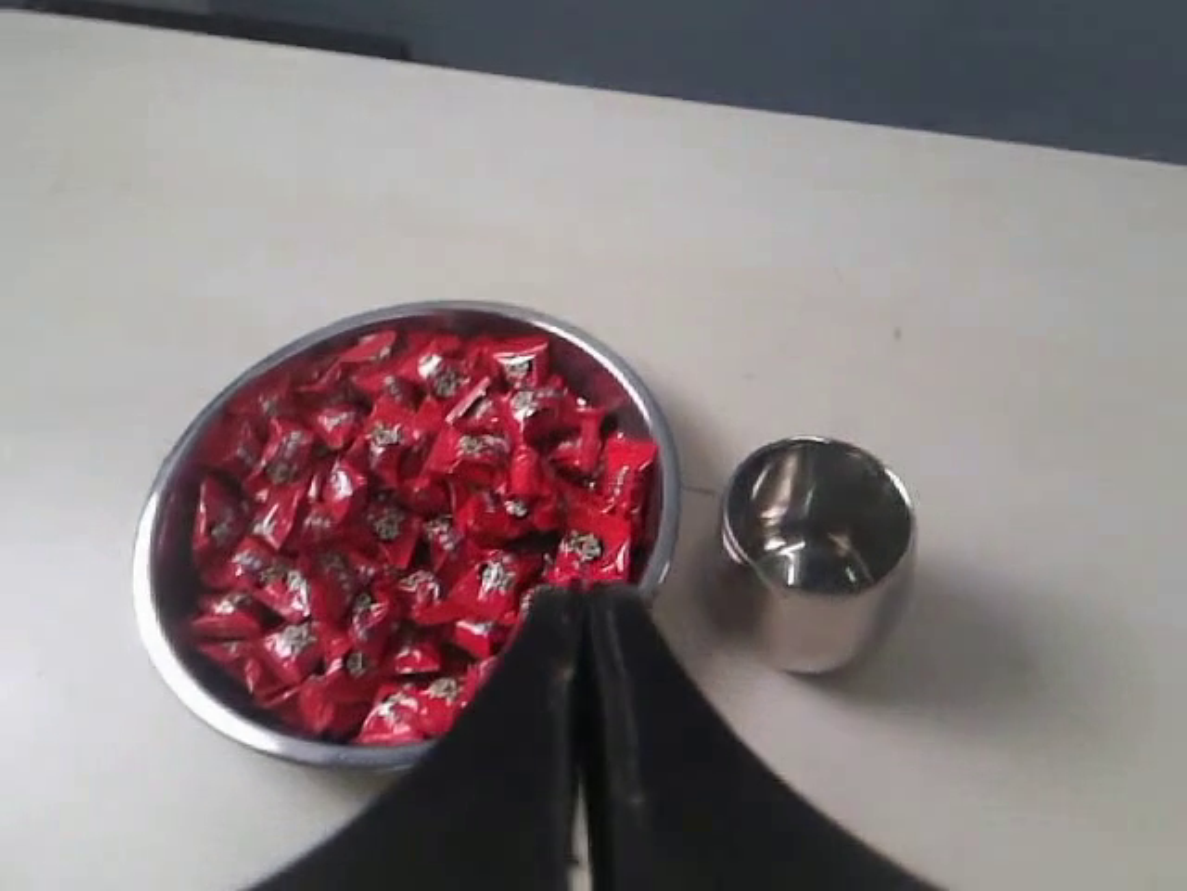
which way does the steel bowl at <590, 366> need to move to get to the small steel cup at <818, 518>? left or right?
right
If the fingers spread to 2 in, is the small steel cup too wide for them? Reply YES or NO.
YES
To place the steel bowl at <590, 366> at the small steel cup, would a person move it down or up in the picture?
down
